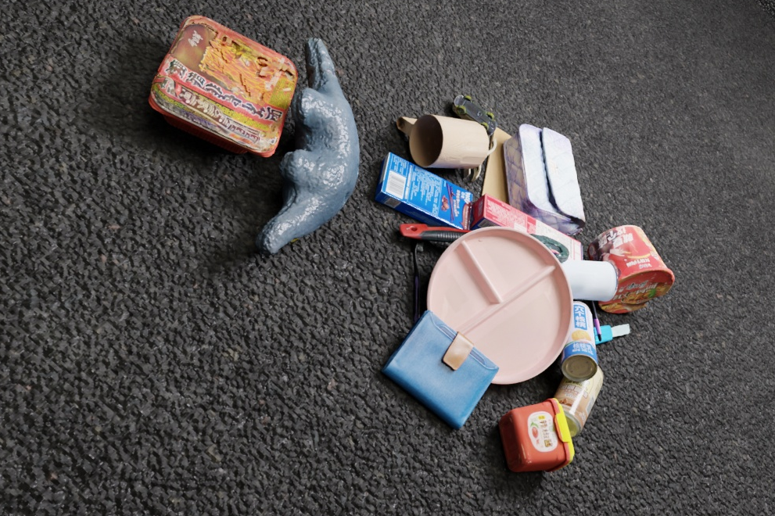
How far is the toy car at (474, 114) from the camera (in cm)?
128.6
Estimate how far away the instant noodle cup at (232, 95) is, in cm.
95.6
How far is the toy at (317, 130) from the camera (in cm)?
97.8
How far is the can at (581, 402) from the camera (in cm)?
107.8
